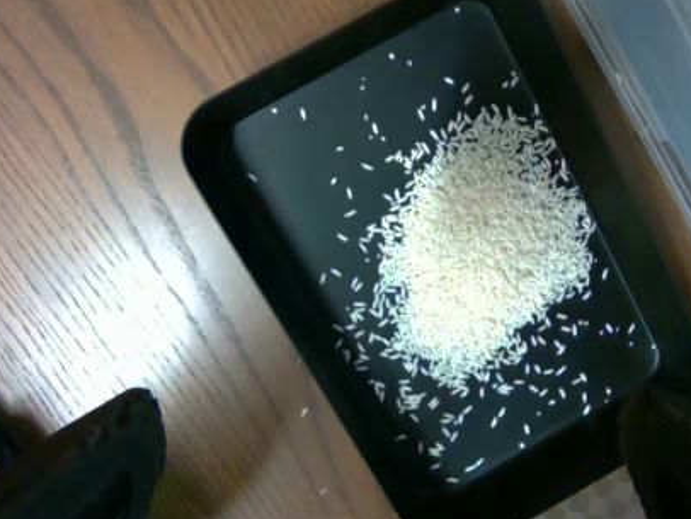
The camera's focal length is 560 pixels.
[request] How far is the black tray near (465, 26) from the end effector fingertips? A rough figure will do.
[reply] 251 mm
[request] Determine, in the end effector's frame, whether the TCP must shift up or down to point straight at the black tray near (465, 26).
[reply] up
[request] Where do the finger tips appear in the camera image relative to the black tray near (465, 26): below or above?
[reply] below
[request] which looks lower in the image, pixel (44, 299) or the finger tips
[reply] the finger tips
